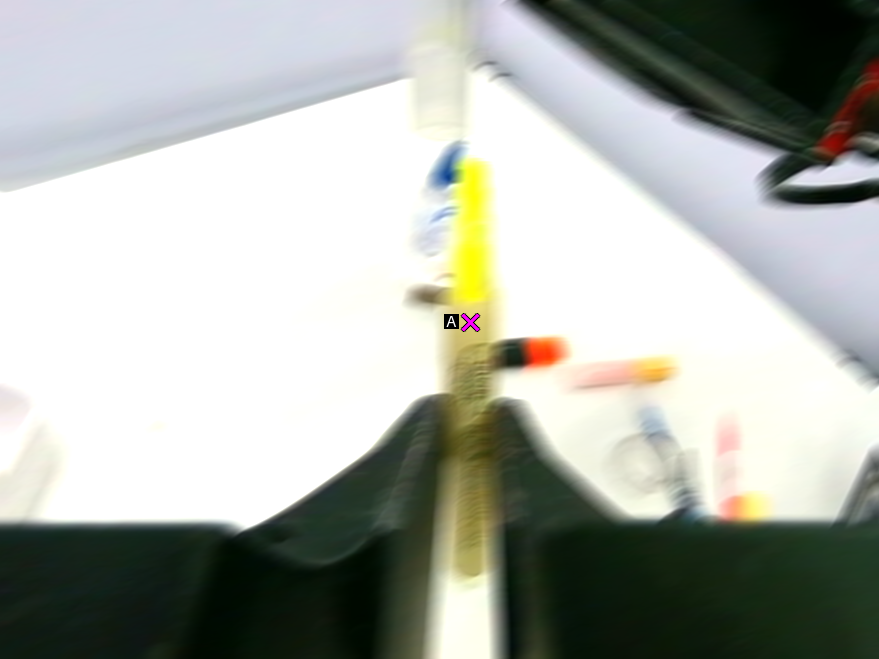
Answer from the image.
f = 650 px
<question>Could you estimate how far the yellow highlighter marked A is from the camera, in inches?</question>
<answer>5.0 in</answer>
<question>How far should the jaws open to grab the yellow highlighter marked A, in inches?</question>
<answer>0.4 in</answer>
